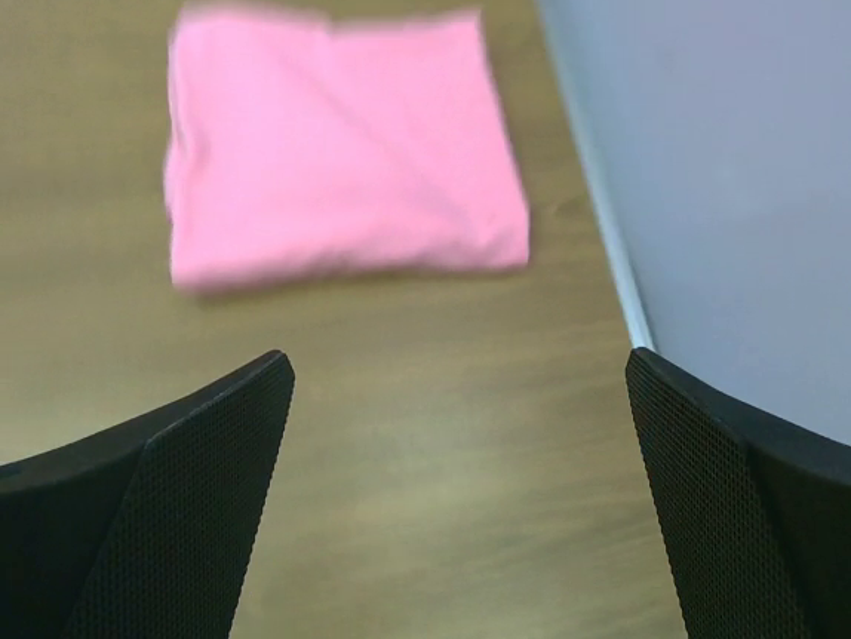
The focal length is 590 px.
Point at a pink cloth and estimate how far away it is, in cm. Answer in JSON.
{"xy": [334, 149], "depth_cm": 40.1}
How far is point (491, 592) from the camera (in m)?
0.32
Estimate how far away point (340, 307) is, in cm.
36.9
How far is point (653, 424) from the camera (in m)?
0.13
